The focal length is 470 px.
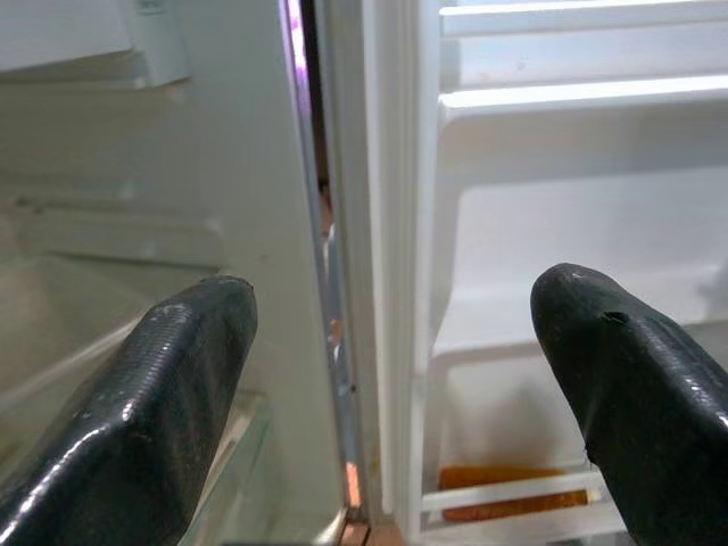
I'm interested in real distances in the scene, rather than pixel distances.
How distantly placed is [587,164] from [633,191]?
0.054 metres

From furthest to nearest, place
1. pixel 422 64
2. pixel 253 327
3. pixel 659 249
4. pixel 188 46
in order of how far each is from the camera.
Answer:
pixel 659 249, pixel 188 46, pixel 422 64, pixel 253 327

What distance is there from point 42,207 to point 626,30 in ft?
1.743

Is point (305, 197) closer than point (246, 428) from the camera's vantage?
Yes

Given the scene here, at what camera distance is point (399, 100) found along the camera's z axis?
0.286 m

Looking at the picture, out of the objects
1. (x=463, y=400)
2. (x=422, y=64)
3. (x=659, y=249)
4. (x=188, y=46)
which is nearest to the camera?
(x=422, y=64)

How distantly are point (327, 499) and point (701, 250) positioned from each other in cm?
55.1

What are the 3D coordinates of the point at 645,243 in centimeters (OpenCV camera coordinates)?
(25.7, -2.8, 42.4)

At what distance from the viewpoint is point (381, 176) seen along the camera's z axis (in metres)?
0.344

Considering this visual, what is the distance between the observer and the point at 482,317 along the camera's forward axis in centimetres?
41.9

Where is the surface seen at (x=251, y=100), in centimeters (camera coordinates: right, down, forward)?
(-8.9, -13.5, 35.8)

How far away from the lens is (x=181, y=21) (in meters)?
0.334

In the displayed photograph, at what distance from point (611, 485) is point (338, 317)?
39.6 centimetres

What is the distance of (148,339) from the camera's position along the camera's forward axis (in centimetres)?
6.7

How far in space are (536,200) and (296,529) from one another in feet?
1.785

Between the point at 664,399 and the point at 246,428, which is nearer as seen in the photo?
the point at 664,399

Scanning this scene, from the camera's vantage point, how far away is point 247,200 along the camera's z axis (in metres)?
0.412

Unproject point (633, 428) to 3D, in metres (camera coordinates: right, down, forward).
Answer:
(0.040, 0.023, 0.068)

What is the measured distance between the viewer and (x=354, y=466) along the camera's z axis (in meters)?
0.605

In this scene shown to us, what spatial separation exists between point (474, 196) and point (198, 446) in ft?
1.145

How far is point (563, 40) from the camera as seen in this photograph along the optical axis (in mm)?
269

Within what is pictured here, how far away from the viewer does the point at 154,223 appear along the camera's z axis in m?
0.449

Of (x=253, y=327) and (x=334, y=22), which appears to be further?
(x=334, y=22)
